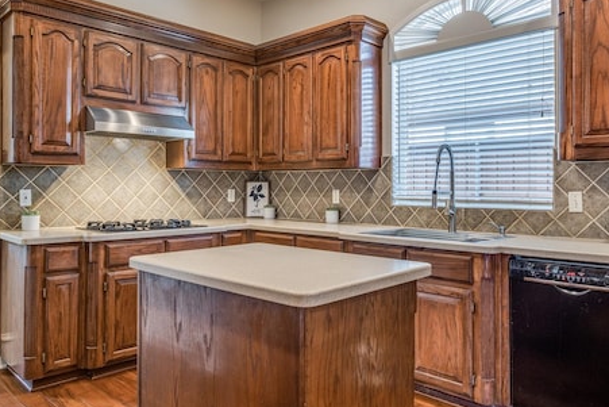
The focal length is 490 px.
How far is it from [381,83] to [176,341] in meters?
2.66

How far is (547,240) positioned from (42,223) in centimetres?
334

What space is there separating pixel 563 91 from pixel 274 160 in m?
2.42

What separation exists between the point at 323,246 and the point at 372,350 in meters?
1.82

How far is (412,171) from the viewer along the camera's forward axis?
144 inches

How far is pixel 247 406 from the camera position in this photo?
1539 mm

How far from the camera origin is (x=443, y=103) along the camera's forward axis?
345 centimetres

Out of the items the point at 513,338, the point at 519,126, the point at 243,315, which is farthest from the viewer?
the point at 519,126

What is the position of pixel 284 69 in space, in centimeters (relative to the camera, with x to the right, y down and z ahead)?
(-17, -114, 417)

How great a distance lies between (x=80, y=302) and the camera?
3202 millimetres

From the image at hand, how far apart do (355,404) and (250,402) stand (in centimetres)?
32

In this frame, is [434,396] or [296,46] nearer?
[434,396]

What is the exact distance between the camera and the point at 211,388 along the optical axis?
5.47 feet

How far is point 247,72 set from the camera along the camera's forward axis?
440 centimetres

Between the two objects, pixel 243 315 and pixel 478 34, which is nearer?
pixel 243 315

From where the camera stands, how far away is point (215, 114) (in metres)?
4.19

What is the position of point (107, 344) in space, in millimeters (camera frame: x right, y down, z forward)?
(-1255, 894, 3267)

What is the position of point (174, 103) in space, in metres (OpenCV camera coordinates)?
(-1.01, -0.79, 3.91)

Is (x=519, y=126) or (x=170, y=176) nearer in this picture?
(x=519, y=126)

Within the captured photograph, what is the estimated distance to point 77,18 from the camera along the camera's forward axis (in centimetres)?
335

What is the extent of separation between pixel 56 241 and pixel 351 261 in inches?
82.1

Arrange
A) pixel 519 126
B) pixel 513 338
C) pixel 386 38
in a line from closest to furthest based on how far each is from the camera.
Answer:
pixel 513 338 → pixel 519 126 → pixel 386 38

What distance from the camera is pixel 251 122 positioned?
4457 mm
